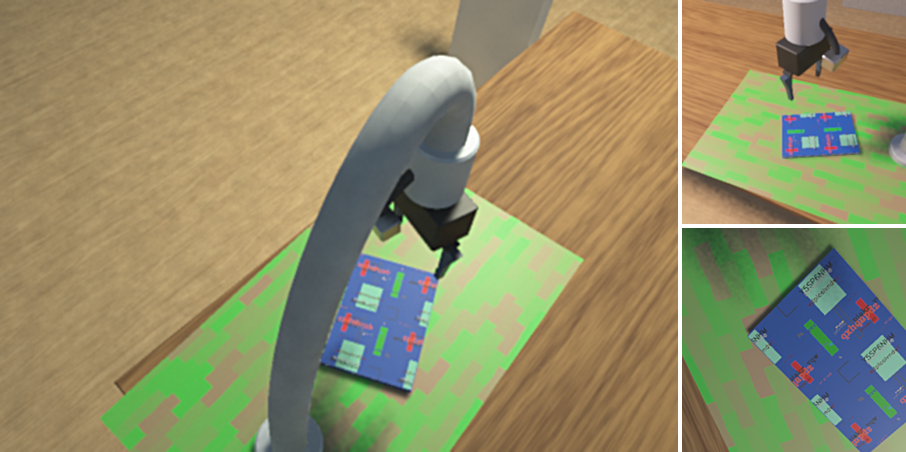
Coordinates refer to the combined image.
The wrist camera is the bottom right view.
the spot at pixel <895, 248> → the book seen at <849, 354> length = 12.6 cm
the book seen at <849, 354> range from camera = 24.3 cm
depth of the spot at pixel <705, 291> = 29.9 cm
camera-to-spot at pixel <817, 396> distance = 25.4 cm
